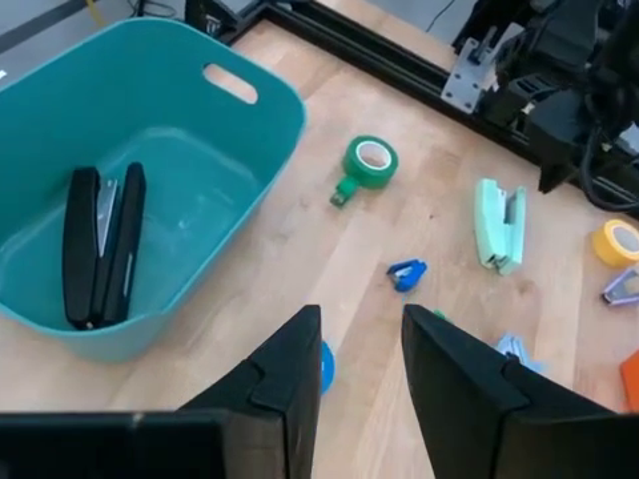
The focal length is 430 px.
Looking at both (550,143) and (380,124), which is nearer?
(550,143)

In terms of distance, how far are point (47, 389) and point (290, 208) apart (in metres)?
0.27

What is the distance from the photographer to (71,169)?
1.295 feet

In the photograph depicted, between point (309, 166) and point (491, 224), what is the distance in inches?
8.65

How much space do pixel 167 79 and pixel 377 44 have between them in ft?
1.12

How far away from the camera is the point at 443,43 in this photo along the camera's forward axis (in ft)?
2.37

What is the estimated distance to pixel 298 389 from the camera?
0.223ft

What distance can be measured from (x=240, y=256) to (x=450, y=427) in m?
0.36

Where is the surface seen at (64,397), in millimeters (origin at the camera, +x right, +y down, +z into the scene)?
(-190, 117, 317)

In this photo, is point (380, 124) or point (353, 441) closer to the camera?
point (353, 441)

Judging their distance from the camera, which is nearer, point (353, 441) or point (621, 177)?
point (353, 441)

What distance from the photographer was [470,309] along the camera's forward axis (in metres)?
0.45

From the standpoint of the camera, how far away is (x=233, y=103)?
1.420ft

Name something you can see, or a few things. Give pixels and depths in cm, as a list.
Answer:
- black stapler (104, 246): 35.5 cm

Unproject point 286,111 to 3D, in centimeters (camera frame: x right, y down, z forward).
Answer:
(-3.0, -12.0, 40.5)

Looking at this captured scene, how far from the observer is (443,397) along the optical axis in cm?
7.9

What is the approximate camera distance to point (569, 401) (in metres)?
0.06

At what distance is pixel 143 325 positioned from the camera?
26.4 cm
